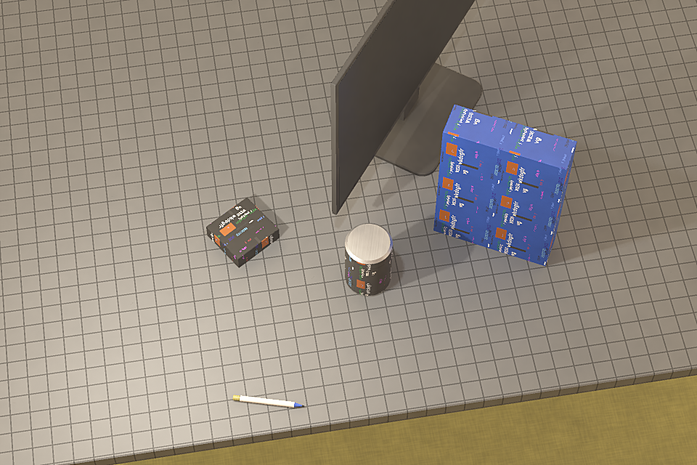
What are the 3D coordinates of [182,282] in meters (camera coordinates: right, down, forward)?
(-0.266, 0.080, 2.514)

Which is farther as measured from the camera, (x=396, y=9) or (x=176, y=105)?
(x=176, y=105)

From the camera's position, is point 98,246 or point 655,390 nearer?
point 98,246

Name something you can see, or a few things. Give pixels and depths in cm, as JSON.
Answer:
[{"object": "can", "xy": [368, 259], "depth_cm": 241.0}, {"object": "box", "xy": [502, 184], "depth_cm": 237.9}]

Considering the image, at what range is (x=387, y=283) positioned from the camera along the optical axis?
2496 millimetres

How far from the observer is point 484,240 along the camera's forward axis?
99.63 inches

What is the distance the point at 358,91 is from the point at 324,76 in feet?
1.396

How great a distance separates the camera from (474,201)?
244.7 centimetres

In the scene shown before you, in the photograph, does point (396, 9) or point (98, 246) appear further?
point (98, 246)

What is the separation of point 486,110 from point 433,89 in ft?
0.316

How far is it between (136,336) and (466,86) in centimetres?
71.9

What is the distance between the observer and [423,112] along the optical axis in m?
2.674

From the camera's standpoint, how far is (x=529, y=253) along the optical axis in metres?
2.516

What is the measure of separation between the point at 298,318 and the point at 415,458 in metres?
0.752

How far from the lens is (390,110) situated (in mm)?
2521

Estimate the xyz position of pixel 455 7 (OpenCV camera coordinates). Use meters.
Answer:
(0.178, -0.374, 2.615)

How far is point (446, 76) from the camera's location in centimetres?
271.3

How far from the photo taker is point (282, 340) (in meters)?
2.461
